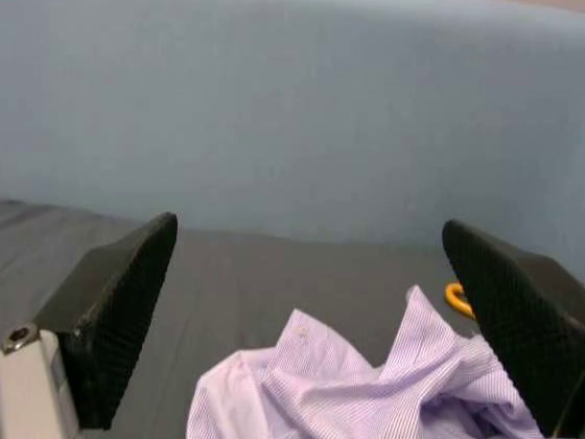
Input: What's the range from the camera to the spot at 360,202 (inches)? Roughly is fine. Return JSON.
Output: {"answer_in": 27}
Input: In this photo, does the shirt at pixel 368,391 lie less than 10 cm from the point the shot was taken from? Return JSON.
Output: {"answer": false}
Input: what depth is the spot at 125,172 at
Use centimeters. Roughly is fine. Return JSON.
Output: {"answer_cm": 66}
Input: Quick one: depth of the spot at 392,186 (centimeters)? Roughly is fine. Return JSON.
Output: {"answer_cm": 69}
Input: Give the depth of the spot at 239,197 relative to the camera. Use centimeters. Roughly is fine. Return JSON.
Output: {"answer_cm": 69}
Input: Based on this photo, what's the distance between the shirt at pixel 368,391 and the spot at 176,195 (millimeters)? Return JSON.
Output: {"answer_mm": 521}
